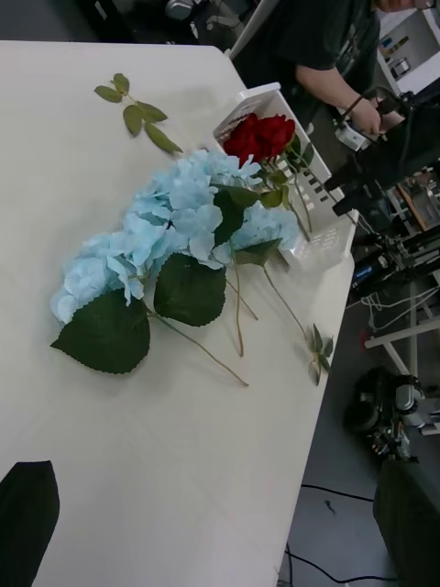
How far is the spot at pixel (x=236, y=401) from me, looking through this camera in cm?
It's 50.7 cm away.
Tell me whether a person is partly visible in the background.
Yes, at the top right.
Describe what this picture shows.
Light blue and red artificial-looking flowers with green leaves lie on a white table and in a white plastic basket, with a person and equipment in the background and dark gripper fingers at the lower edges.
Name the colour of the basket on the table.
White
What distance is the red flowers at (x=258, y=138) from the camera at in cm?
Maybe 69.8 cm.
